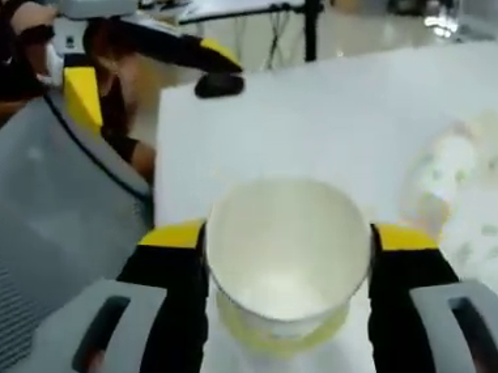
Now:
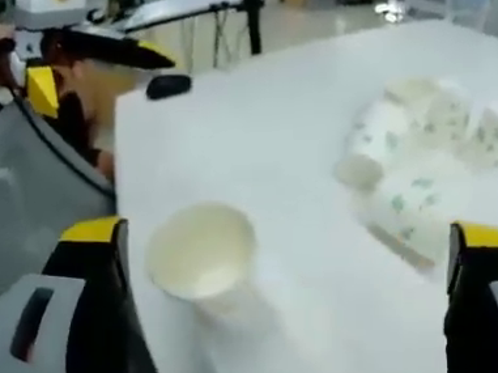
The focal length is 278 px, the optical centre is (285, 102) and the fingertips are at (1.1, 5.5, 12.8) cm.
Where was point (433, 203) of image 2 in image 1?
out of view
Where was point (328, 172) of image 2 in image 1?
[389, 204]
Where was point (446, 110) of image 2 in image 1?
out of view
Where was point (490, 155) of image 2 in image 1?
out of view
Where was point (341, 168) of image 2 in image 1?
[408, 204]
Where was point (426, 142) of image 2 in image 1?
[490, 180]
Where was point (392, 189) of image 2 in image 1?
[460, 234]
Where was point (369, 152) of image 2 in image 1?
[439, 191]
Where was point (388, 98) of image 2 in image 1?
[461, 132]
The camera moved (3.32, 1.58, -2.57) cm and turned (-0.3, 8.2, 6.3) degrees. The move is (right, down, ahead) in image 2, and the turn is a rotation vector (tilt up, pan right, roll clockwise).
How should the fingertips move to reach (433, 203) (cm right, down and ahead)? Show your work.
Same point in image 1: out of view, so can't triangulate
Estimated depth ≈ 18.4 cm
Right of the camera ≈ 11.5 cm
Down from the camera ≈ 7.8 cm
From the fingertips = (right, down, depth) − fingertips = (11.5, 7.8, 18.4) − (1.1, 5.5, 12.8) = (10.4, 2.3, 5.6) cm
If I closed now, would that point be between the fingertips? no
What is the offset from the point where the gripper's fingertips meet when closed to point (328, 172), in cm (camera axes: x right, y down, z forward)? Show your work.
Same point in image 1: (389, 204)
Lens distortion: too large to triangulate
Estimated depth ≈ 31.2 cm
Right of the camera ≈ 5.0 cm
Down from the camera ≈ 8.0 cm
From the fingertips = (right, down, depth) − fingertips = (5.0, 8.0, 31.2) − (1.1, 5.5, 12.8) = (3.9, 2.5, 18.4) cm
If I closed now, would that point be between the fingertips? no
